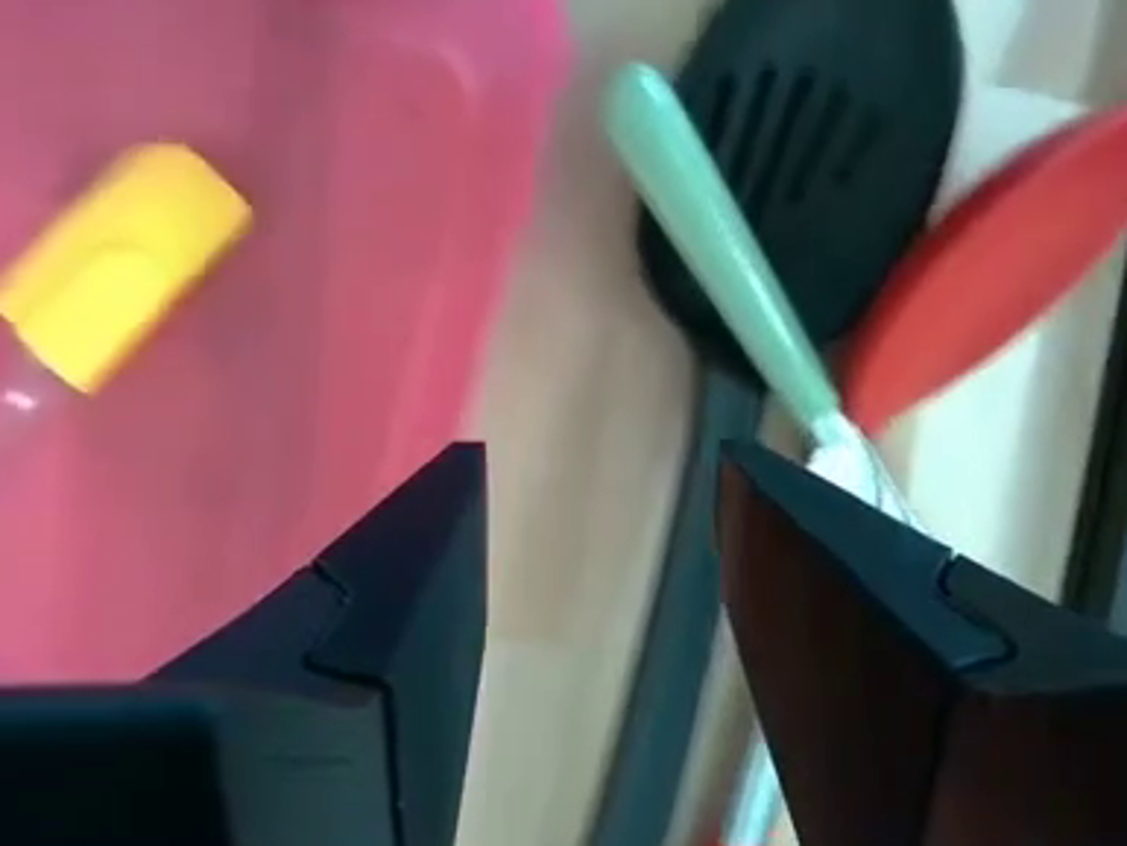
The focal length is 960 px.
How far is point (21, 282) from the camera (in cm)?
21.8
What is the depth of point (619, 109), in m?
0.207
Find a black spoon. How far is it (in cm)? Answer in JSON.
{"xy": [821, 71], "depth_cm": 22.1}
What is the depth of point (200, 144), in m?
0.229
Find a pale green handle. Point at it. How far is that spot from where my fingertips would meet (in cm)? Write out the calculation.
Where the fingertips would meet: pixel (620, 486), depth ≈ 10.9 cm
Pale green handle: pixel (660, 144), depth ≈ 20.6 cm
Forward = object depth - fingertip depth = 20.6 - 10.9 = 9.7 cm
Right of the fingertips ≈ 1.8 cm
Down from the fingertips ≈ -5.7 cm
Distance = √(forward² + right² + down²) = √(9.7² + 1.8² + (-5.7)²) = 11.4 cm
